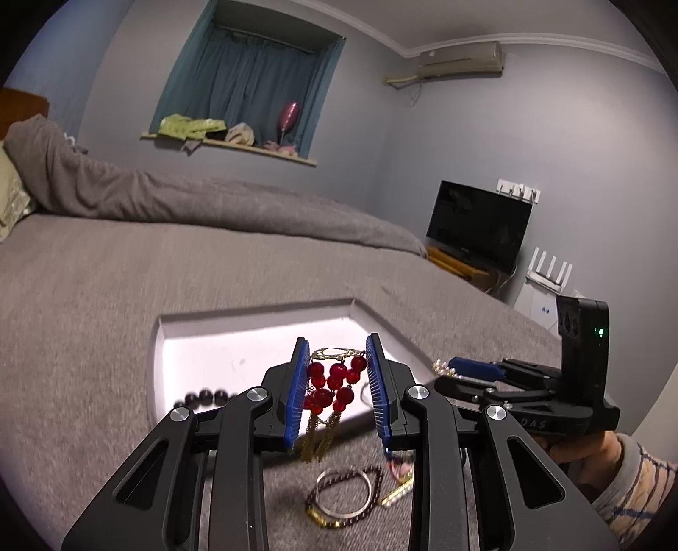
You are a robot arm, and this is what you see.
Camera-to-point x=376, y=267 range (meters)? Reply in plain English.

Depth: 0.75 m.

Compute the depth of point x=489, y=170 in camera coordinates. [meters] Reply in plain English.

It's roughly 1.53 m from the lens.

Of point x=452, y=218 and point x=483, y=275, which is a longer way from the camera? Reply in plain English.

That's point x=452, y=218.

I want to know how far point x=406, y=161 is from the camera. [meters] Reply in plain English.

Around 2.20 m.

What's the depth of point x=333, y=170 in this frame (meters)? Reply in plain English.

The camera is 2.36 m from point x=333, y=170.

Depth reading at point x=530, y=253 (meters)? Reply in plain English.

I'd say 1.29 m.

